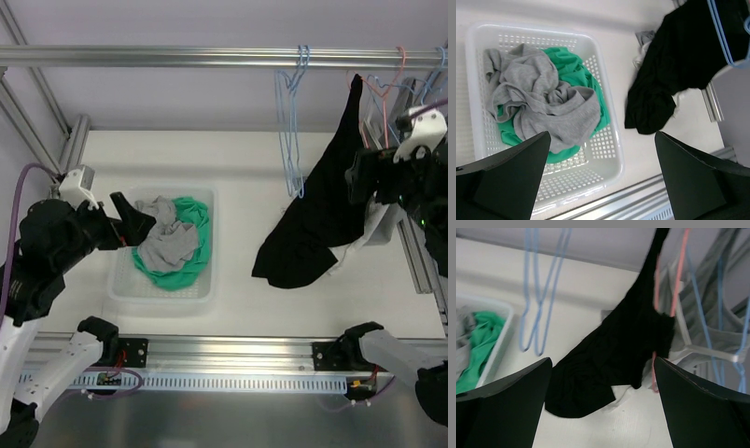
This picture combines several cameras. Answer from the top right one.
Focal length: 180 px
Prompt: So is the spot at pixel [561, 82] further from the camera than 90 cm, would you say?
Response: no

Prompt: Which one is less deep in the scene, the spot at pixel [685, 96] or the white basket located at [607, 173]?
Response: the white basket located at [607, 173]

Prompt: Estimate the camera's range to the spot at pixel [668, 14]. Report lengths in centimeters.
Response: 61.7 cm

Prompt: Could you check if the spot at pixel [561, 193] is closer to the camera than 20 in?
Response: yes

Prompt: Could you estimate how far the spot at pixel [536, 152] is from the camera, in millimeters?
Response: 119 mm

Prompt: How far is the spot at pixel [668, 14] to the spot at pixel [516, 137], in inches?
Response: 24.2 in

